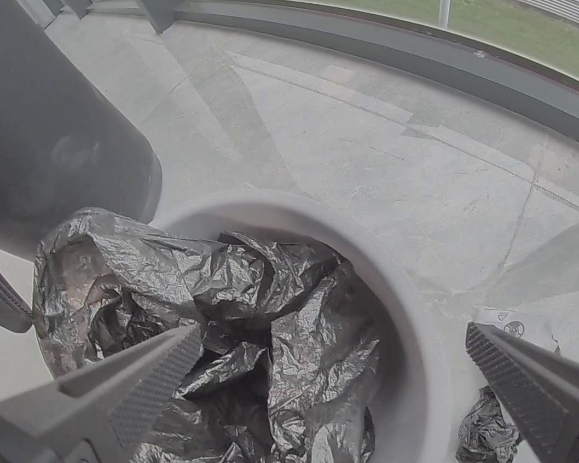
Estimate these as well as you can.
[INFO] point (565, 85) depth value (meters): 0.302
[INFO] depth reading for point (487, 59) (meters): 0.361
[INFO] 3D dist point (270, 61) to point (86, 143) (meters): 0.418
